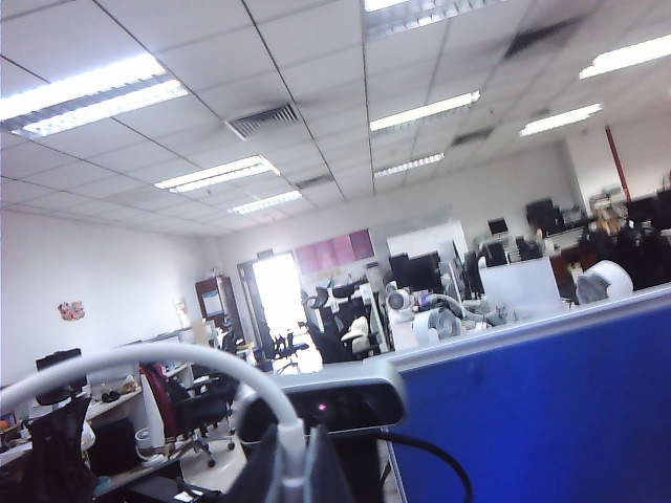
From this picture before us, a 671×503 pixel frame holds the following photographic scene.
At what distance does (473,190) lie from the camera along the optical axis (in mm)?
6281

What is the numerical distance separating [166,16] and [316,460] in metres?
2.486

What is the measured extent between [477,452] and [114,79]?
8.820ft

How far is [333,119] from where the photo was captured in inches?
150.67

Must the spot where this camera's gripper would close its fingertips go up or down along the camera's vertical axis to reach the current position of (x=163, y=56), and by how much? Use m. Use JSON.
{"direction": "up", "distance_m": 1.041}

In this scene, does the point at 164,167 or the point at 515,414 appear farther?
the point at 164,167

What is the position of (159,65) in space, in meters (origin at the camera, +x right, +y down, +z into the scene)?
(-0.961, -0.977, 2.535)

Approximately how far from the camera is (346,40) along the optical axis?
2717 millimetres

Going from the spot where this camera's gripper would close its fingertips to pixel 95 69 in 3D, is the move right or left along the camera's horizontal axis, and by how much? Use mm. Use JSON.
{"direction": "left", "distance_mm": 1237}

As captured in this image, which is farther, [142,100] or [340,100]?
[340,100]

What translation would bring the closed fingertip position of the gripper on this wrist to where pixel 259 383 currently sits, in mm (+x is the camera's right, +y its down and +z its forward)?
(-8, -10, 2)

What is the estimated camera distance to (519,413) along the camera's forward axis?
52.3cm

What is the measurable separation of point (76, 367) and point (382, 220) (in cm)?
628.0

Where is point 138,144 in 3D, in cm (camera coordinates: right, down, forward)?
(-147.5, -77.2, 348.7)

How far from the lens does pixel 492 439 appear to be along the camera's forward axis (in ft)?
1.711

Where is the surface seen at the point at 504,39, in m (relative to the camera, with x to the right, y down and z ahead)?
(1.068, -1.380, 3.136)

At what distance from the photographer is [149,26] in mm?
2209

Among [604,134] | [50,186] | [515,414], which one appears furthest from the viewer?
[604,134]

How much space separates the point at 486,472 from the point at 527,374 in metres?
0.114

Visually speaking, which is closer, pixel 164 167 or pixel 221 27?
pixel 221 27

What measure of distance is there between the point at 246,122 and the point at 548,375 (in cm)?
330.0

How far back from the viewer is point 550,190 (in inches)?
243.59

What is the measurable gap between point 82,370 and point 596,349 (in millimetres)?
548

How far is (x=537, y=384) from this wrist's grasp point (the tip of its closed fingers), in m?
0.497

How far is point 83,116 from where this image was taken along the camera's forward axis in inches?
111.34

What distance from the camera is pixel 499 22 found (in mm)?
2902

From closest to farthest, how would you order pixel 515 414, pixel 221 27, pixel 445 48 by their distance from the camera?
1. pixel 515 414
2. pixel 221 27
3. pixel 445 48
